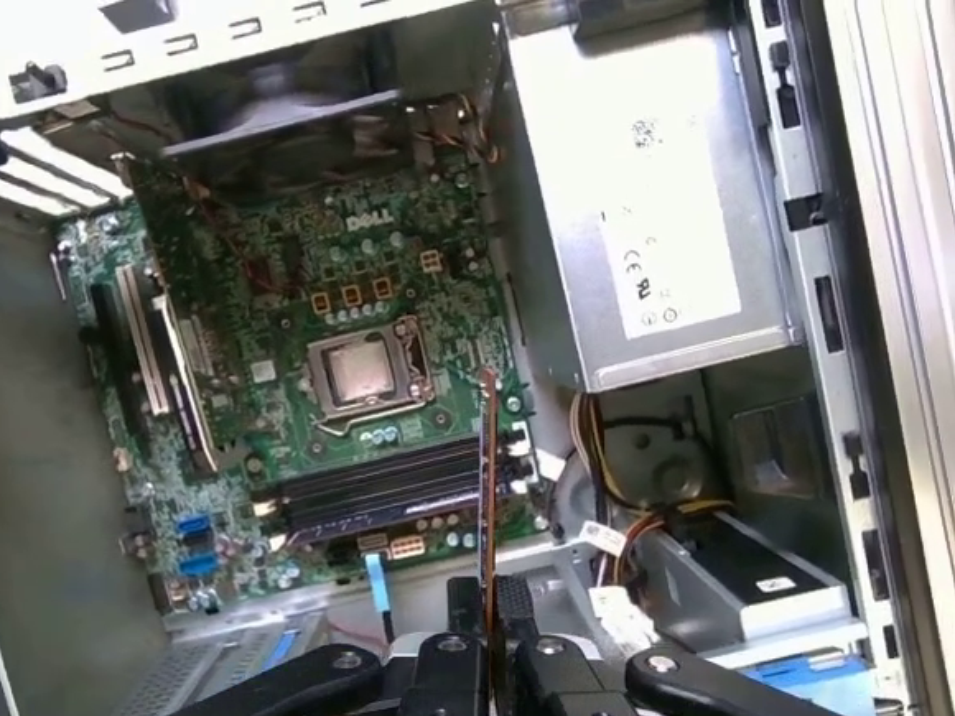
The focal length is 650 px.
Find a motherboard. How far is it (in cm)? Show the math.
Pixel: (292, 346)
Edge pixels: (101, 400), (505, 320)
Span in the image = √((505 - 101)² + (400 - 320)²) = 412 px
Real span ≈ 24.3 cm
Distance from the camera = focal length × real span / span in the image = 650 × 24.3 / 412 = 38.3 cm
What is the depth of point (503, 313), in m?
0.381
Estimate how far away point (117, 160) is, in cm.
30.5
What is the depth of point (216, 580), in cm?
39.2
